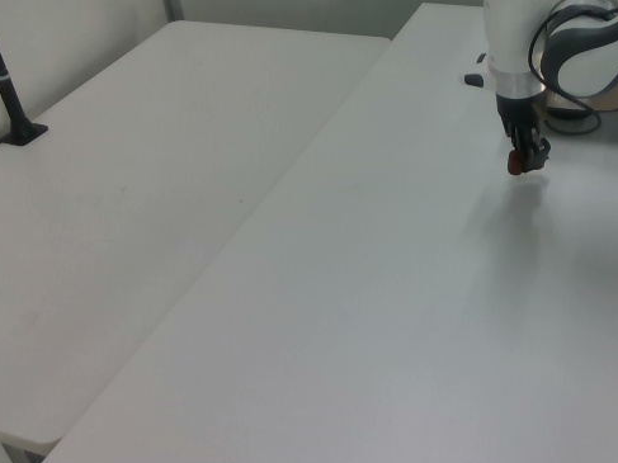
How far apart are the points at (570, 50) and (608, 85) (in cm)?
7.2
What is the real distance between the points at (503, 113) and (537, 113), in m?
0.05
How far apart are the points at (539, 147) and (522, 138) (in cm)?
4.4
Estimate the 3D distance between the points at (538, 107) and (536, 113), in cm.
1.1
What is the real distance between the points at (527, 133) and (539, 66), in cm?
12.6
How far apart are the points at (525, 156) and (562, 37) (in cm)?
28.8
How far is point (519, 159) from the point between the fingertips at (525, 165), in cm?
1.5
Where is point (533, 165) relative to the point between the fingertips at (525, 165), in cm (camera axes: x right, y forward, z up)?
0.6, -3.2, -0.2
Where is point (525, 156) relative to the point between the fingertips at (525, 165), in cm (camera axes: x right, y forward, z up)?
-1.0, -5.3, 1.1
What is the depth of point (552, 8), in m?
1.02
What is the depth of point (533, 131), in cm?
116.7
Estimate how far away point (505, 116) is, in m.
1.16
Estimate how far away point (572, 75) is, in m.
0.96
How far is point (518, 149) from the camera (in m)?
1.26
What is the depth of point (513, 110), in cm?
114.0
